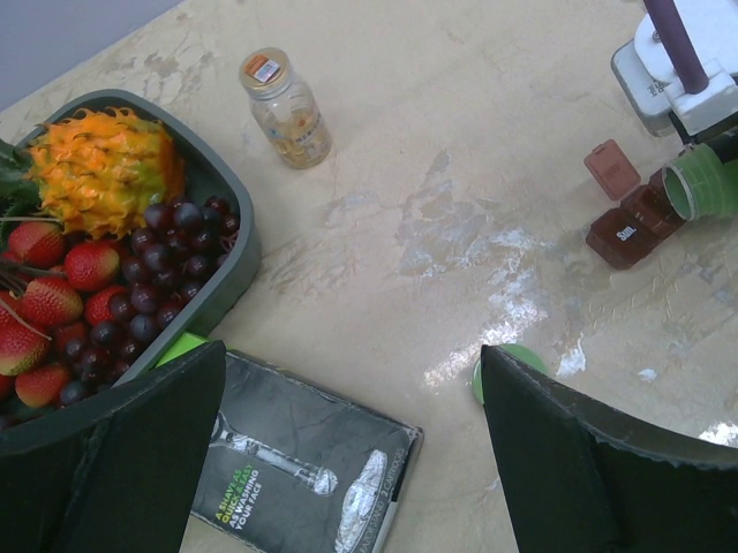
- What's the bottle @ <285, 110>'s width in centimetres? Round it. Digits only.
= 5
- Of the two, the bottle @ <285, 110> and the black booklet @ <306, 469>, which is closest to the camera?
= black booklet
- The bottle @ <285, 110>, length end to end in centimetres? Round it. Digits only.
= 10
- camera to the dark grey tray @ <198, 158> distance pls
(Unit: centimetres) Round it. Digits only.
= 37
